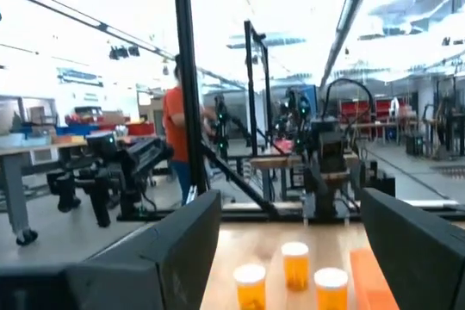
Would you say the orange bin at (373, 293) is left or right of the gripper?

Right

Please tell me the depth of the orange bin at (373, 293) as seen from the camera. No need to be exact.

Around 439 millimetres

What vertical jog, in the end effector's frame, puts the fingertips in line with the orange bin at (373, 293)? No need to be exact.

304 millimetres down

